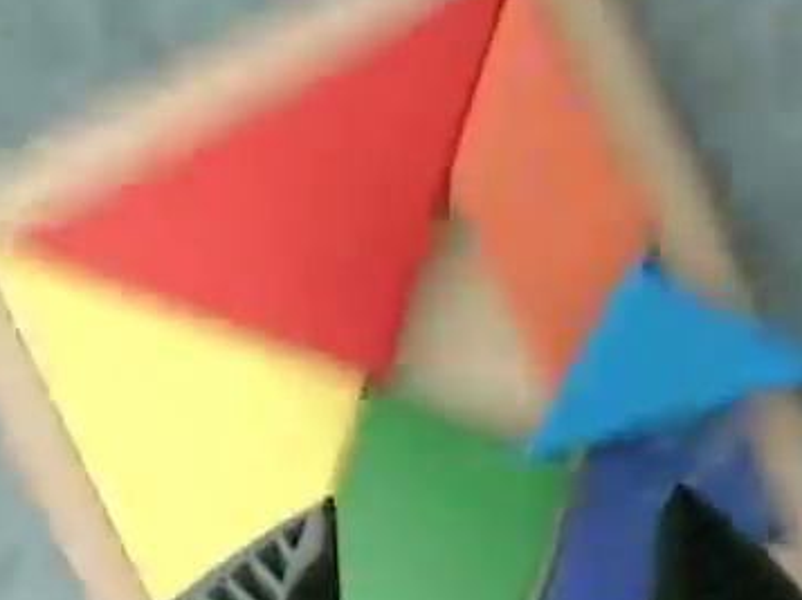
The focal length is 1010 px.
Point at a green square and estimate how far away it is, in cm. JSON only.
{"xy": [448, 513], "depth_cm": 16.8}
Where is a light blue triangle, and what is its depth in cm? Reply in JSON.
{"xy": [666, 356], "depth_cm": 14.9}
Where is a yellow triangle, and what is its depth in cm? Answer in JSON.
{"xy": [207, 428], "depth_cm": 16.8}
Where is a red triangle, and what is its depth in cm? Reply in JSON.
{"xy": [281, 225], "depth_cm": 16.6}
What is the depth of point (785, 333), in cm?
17.2
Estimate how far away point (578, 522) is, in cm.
16.7
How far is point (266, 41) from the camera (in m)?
0.165
